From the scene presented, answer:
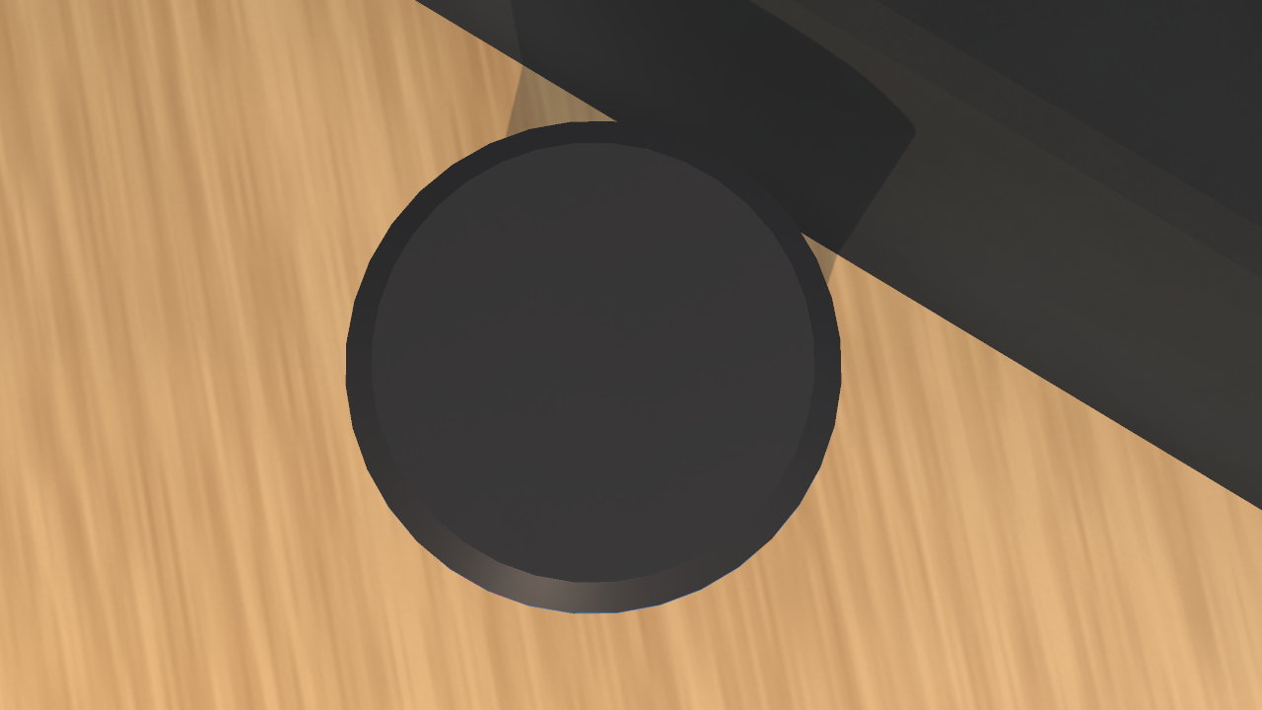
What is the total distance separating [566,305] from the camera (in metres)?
0.23

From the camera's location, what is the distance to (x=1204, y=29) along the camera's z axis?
0.36 metres

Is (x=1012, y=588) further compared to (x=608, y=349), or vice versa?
(x=1012, y=588)

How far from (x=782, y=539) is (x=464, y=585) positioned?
6.3 centimetres

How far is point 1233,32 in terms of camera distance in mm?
360

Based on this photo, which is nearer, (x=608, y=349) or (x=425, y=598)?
(x=608, y=349)

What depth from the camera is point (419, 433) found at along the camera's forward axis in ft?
0.75

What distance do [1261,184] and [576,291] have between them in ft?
0.60

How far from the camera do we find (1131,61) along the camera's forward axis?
0.36 m

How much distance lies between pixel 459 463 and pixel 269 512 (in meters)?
0.13

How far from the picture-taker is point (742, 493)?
22.8 cm

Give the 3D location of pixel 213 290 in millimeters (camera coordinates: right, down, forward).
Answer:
(-84, -13, 355)

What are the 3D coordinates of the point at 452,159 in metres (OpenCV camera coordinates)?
(-0.036, -0.040, 0.359)

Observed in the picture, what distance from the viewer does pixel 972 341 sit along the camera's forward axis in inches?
13.95

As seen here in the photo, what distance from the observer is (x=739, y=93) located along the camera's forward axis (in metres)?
0.29

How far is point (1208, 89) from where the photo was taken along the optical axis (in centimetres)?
35.8

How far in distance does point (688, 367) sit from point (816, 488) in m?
0.13

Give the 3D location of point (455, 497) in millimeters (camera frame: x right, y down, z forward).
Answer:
(-23, 18, 228)

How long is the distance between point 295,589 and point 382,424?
0.421ft

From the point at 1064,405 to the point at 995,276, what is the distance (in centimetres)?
5.8
